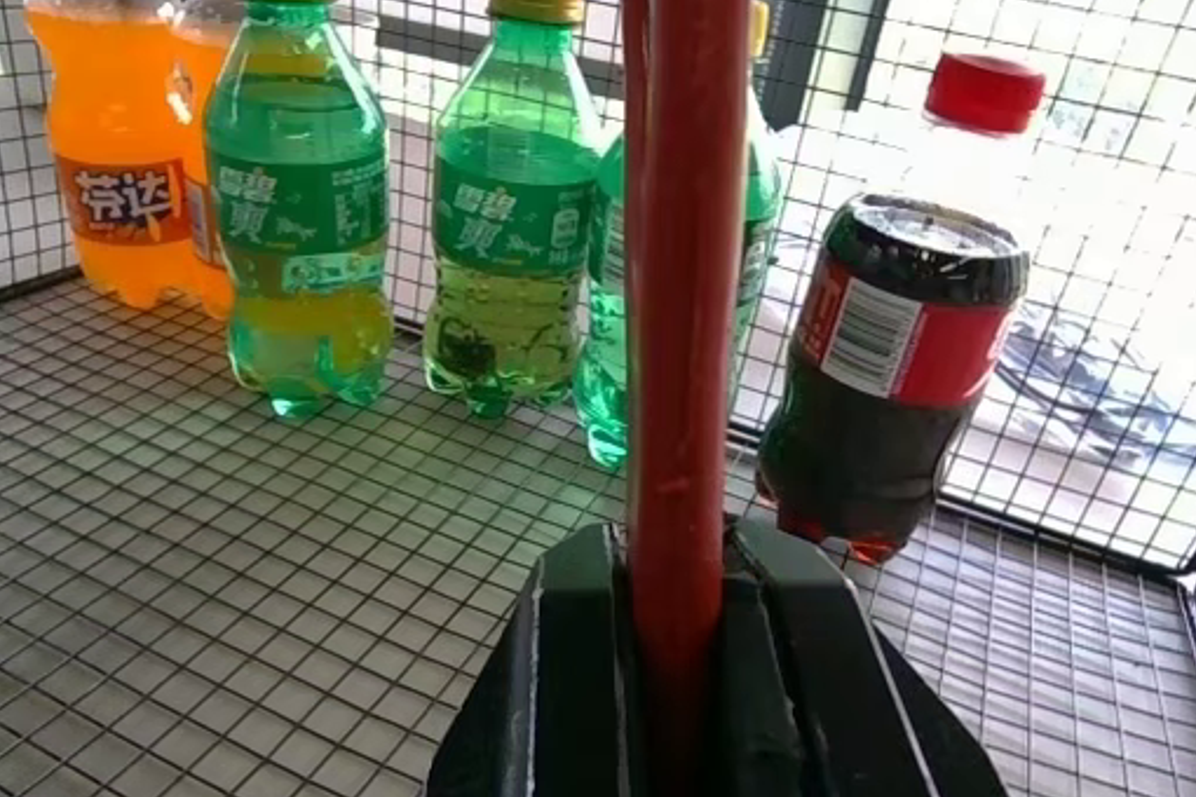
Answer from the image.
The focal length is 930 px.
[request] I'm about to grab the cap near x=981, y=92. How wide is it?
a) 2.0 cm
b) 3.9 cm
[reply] a
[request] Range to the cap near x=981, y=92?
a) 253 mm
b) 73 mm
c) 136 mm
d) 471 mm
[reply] a
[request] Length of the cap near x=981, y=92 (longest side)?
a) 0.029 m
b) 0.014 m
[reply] a
